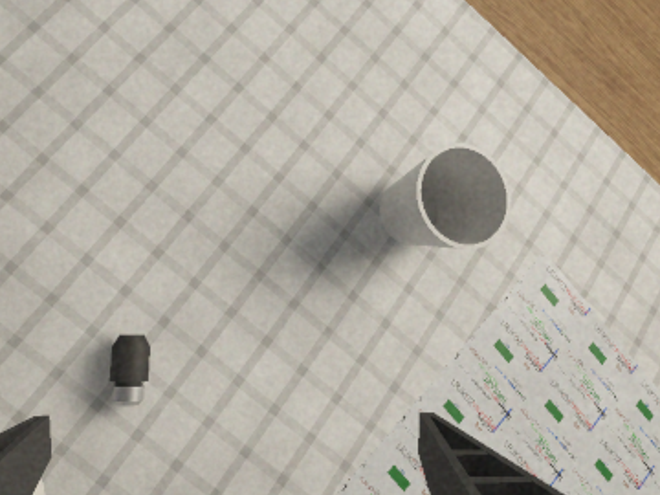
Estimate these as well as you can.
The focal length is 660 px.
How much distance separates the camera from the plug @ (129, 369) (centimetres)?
around 40.0cm
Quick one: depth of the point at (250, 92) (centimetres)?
around 46.7cm
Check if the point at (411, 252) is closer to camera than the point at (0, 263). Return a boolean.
false
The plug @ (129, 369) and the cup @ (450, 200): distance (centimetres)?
around 25.2cm
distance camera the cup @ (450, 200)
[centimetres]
around 49.3cm
